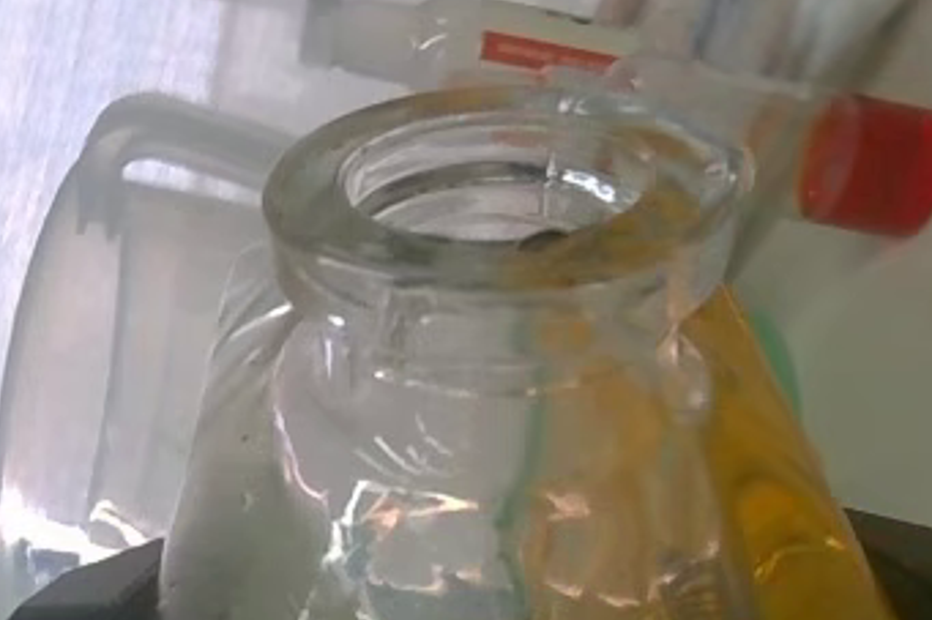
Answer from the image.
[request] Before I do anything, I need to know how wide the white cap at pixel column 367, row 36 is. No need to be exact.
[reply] 34 mm.
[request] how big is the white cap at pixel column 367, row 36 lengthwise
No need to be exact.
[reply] 57 mm.
